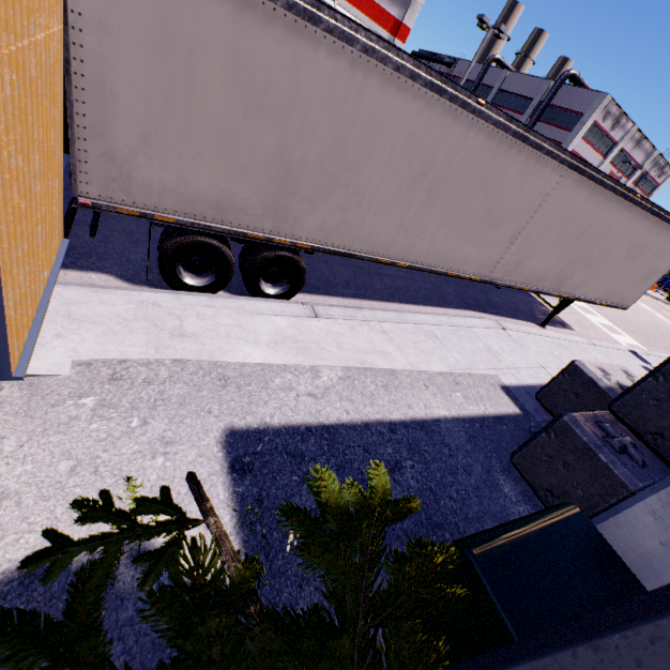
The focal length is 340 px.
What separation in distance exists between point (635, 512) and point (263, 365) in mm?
3471

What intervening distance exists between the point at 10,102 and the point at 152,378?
7.06 ft

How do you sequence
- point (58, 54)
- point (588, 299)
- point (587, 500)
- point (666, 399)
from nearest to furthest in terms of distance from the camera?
1. point (58, 54)
2. point (587, 500)
3. point (666, 399)
4. point (588, 299)

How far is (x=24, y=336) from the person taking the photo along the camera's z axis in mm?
2909

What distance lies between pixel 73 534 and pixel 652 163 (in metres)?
70.0

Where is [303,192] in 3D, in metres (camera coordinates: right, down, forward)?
(-0.46, -2.08, 5.01)

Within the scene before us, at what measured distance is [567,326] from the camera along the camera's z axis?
12.5 metres

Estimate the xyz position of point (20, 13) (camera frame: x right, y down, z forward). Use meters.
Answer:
(-1.87, -1.91, 2.05)

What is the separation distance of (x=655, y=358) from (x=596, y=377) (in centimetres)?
1226

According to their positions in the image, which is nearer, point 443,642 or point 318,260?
point 443,642

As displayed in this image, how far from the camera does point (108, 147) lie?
12.7 ft

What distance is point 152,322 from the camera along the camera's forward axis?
12.6 ft

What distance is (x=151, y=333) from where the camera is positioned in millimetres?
3723

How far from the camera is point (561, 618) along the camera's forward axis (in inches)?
71.2

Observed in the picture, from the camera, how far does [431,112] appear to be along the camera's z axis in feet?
16.0

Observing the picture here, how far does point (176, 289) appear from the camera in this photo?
5343mm

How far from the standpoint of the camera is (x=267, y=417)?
3409 mm

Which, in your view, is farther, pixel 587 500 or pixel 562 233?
pixel 562 233

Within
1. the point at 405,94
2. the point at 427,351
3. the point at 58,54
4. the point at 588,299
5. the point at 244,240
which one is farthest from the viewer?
the point at 588,299

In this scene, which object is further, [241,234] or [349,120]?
[241,234]

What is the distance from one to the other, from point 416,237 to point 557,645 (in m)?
6.35

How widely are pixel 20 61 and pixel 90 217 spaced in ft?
15.4

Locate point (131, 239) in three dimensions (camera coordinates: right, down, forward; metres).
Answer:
(-3.61, -1.69, 6.09)
